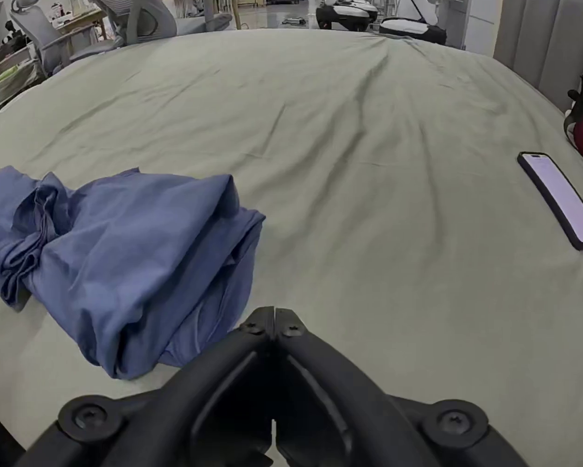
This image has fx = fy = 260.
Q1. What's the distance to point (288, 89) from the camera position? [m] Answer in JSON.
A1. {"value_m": 0.368}

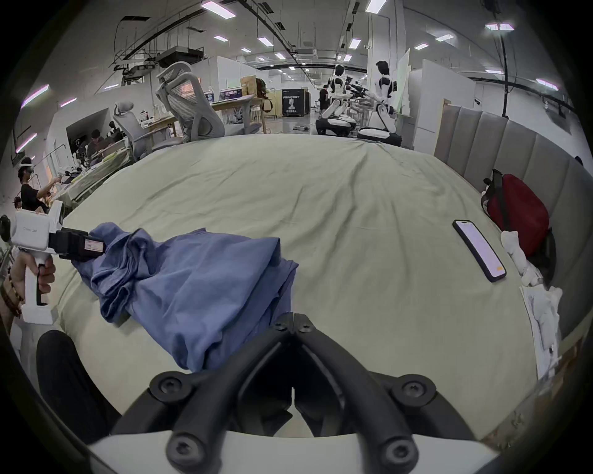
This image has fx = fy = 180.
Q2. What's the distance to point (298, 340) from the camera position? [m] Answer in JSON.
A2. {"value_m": 0.077}

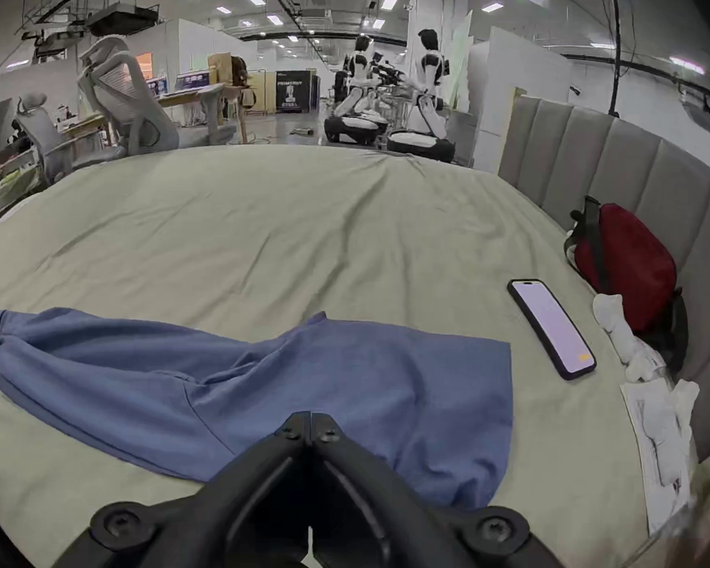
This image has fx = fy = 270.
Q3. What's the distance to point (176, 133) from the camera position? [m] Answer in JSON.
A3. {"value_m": 0.863}

